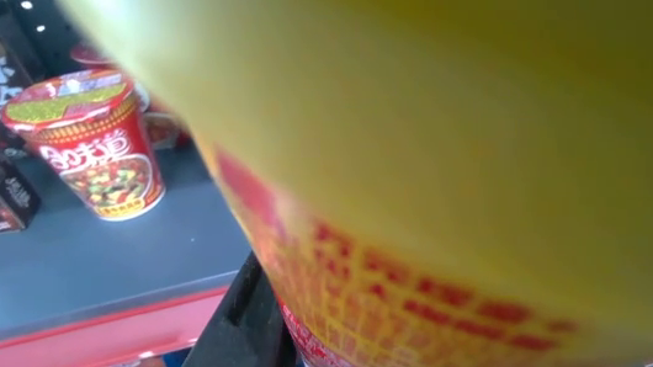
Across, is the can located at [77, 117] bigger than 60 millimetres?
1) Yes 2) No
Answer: 1)
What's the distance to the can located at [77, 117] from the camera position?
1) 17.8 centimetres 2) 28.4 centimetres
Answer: 2)
